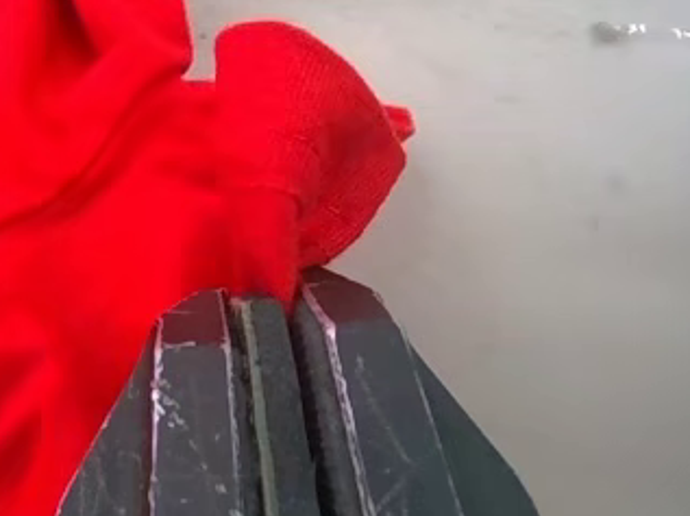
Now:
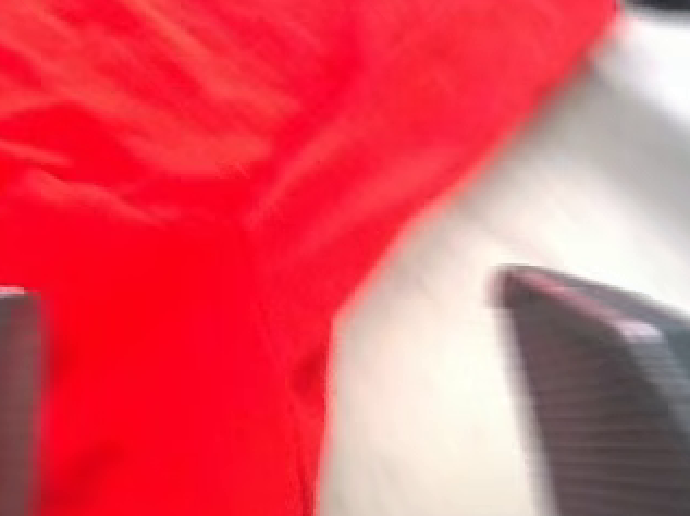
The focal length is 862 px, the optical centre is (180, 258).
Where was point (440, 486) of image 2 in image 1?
hidden
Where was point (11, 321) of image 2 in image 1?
on the gripper
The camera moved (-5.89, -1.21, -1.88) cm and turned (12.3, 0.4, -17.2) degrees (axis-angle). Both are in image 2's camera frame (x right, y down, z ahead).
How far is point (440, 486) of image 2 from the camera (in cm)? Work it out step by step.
Match in image 1: hidden, so can't triangulate
Depth: about 16.5 cm
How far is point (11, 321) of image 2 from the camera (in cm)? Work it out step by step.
Match in image 1: it moves with the camera, so can't triangulate
Depth: about 8.4 cm
